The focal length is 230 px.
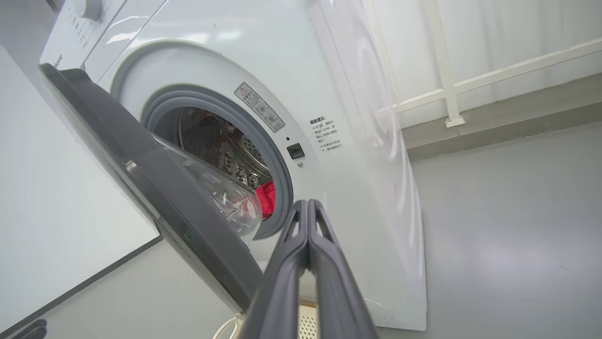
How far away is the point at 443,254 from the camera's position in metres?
0.61

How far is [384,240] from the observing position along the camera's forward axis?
0.36 meters

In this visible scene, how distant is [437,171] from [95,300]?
207.0 cm

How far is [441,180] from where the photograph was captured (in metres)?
0.86

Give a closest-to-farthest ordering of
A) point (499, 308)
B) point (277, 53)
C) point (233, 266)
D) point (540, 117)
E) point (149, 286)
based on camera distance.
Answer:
point (233, 266), point (277, 53), point (499, 308), point (540, 117), point (149, 286)

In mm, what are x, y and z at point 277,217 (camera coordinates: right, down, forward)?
(-44, 94, 450)

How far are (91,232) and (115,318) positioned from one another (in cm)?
67.6

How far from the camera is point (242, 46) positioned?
0.28m

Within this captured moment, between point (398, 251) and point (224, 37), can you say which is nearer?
point (224, 37)

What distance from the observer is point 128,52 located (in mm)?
339

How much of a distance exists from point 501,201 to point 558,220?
139 mm

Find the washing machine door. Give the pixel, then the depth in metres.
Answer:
[188, 230], 0.191 metres

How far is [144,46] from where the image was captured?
1.063ft

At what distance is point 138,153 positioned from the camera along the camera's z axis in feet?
0.61

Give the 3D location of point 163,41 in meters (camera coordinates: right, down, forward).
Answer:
(-0.189, -0.177, 0.311)

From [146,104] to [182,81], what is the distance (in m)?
0.11

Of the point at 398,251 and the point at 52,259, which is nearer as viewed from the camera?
the point at 398,251

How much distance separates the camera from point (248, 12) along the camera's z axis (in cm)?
25.7
